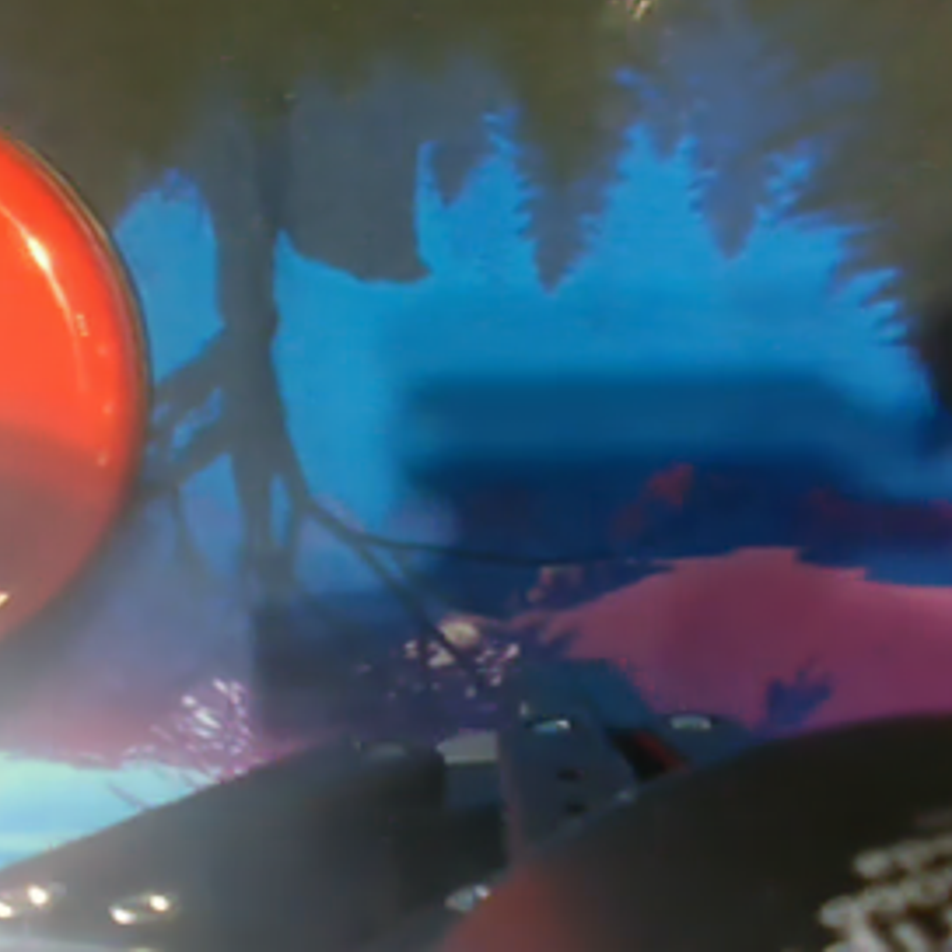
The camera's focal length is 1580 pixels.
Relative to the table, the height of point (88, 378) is 0.7 in.
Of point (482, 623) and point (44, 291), point (482, 623) is lower.
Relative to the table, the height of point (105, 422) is 0.6 in.
